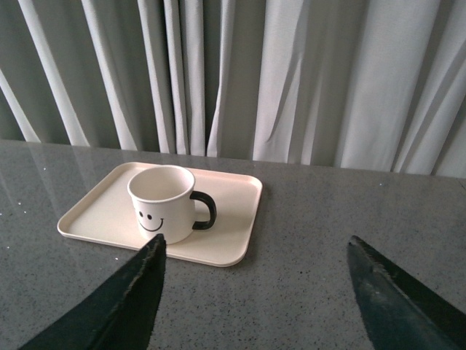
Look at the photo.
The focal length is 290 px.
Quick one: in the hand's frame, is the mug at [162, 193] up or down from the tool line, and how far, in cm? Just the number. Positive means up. -18.4
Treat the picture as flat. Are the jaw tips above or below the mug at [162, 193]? below
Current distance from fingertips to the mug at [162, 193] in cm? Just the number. 38.5
